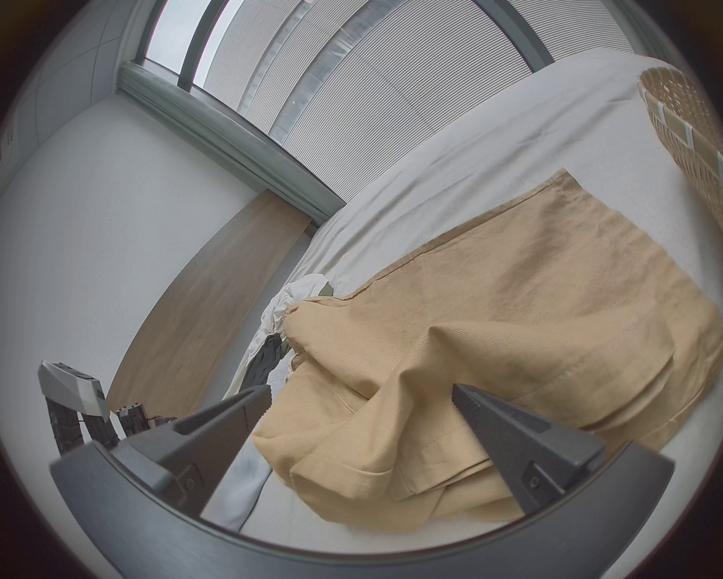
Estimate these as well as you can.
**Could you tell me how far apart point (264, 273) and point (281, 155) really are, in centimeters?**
Roughly 72.5 cm.

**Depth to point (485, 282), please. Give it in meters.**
Roughly 0.156 m.

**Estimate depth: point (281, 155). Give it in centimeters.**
Roughly 98.4 cm.

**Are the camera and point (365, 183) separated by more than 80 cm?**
Yes.

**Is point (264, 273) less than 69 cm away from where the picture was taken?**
No.

